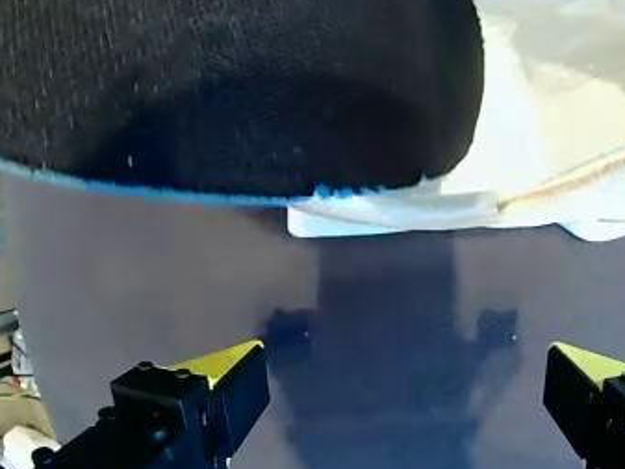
Q: Let me know the depth of point (479,393).
Options: 18.5 cm | 29.3 cm
A: 18.5 cm
Q: What is the distance between the camera and point (520,249)?
Options: 17.8 cm | 25.4 cm
A: 17.8 cm
Q: Along the viewing direction, how far away is point (522,353)?
Options: 28.3 cm | 11.4 cm | 18.0 cm | 7.2 cm
A: 18.0 cm
Q: depth of point (375,104)
Options: 12.0 cm | 38.0 cm | 21.4 cm | 6.8 cm
A: 6.8 cm
Q: How far apart, point to point, are point (479,393) and point (178,358)?
Options: 17.3 cm | 26.8 cm
A: 17.3 cm
Q: Let me know the depth of point (178,358).
Options: 160.0 cm | 82.5 cm | 21.9 cm | 42.5 cm
A: 21.9 cm
Q: How far back from the lens is point (473,280)?
Options: 18.4 cm | 27.9 cm
A: 18.4 cm
Q: For the log: distance between point (375,104) and point (520,249)?
Options: 14.8 cm | 26.6 cm | 86.2 cm | 47.9 cm
A: 14.8 cm
